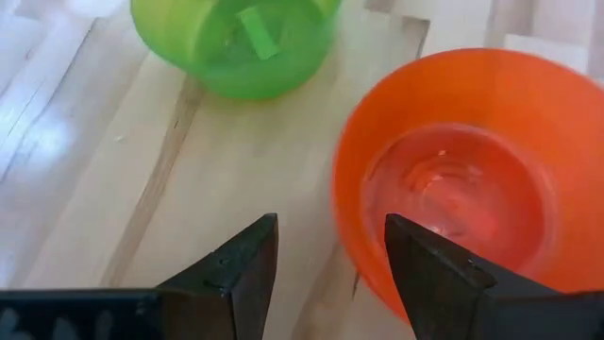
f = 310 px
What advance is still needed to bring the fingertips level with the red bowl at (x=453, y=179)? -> approximately 5.0 cm
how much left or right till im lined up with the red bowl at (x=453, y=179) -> right: 6.6 cm
